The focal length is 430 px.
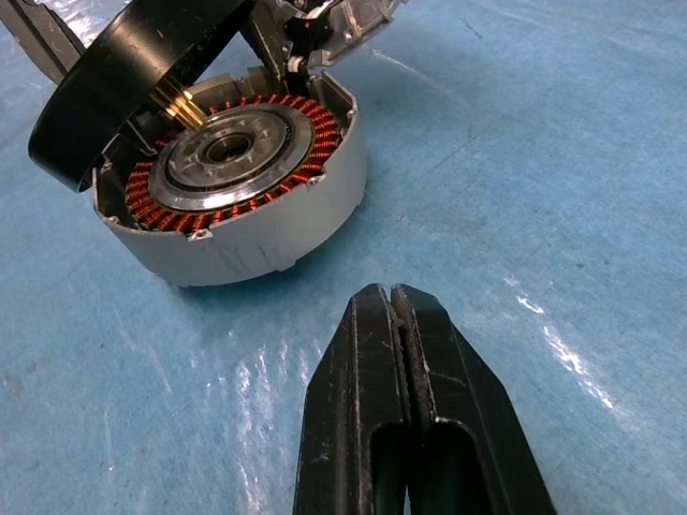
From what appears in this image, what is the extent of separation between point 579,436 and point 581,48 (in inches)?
6.11

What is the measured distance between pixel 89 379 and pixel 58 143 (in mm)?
77

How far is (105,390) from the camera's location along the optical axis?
0.134 metres

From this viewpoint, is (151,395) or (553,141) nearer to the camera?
(151,395)

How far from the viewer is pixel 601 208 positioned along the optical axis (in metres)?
0.129

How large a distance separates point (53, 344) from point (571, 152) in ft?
0.637

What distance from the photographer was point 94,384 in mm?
136

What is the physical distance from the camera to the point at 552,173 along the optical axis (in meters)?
0.141

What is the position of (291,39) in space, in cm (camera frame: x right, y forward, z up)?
(-1.8, 15.6, 8.2)

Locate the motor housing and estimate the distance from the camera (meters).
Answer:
[240,188], 0.125 meters

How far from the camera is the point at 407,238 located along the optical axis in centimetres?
14.0

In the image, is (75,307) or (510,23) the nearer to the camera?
(75,307)

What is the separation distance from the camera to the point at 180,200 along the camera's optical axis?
0.424 ft

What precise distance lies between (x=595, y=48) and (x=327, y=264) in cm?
14.2

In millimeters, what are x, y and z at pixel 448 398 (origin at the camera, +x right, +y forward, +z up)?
(16, 61, -20)

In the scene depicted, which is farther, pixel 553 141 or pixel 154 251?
pixel 553 141

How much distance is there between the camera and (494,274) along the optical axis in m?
0.126

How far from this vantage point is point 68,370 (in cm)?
14.2
